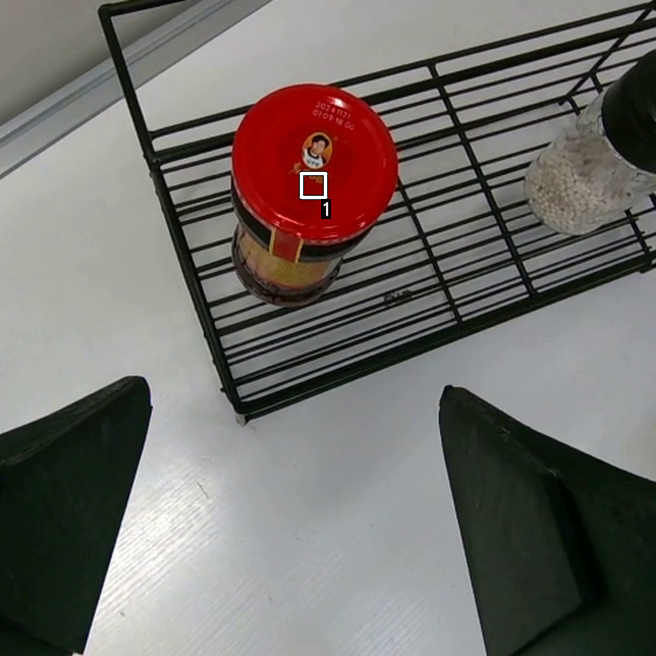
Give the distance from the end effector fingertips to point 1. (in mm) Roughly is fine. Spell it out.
Ninety-two millimetres
